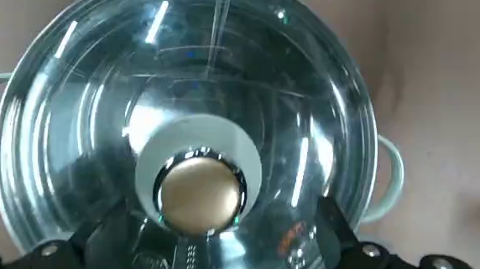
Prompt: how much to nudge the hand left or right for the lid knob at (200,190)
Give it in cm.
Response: 1.1 centimeters left

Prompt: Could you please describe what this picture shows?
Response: A close view from above of a round pot with a clear glass lid and a central knob, with dark gripper parts along the bottom edge.

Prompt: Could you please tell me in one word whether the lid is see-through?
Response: Yes

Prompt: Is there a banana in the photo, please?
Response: No, there isn't.

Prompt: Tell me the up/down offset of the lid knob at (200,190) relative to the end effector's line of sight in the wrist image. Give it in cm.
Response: 0.5 centimeters up

